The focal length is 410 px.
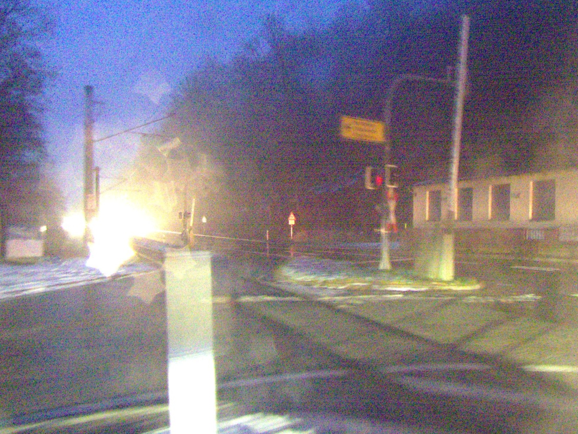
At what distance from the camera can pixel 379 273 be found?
33.7ft

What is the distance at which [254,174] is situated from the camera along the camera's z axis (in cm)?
5277

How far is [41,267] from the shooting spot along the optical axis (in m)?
13.0

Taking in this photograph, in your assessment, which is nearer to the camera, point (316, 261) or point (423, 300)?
point (423, 300)

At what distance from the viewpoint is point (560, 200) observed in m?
18.5

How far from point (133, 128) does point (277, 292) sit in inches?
537

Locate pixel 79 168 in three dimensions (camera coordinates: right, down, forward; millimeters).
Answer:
(-9043, -1990, 17841)

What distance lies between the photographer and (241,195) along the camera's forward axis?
58616 mm

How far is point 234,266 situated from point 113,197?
291 inches

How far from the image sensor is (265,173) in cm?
5226

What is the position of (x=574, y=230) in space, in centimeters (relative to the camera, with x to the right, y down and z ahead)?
(1201, 56, 1684)

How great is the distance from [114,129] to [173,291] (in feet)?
40.4

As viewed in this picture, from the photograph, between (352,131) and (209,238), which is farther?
(209,238)

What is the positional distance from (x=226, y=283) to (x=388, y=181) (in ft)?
18.2

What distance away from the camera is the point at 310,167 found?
48.4 m

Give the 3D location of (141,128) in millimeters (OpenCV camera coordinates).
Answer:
(-6849, -3943, 19195)

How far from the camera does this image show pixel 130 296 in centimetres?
837

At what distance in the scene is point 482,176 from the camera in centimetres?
2225

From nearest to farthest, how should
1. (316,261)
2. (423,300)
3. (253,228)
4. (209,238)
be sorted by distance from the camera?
(423,300) < (316,261) < (253,228) < (209,238)

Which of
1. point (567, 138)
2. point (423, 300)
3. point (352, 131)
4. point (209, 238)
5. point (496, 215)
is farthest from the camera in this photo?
point (209, 238)

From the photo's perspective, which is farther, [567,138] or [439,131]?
[567,138]

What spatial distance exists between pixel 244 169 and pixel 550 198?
3329 cm

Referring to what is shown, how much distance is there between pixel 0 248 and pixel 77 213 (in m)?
3.74
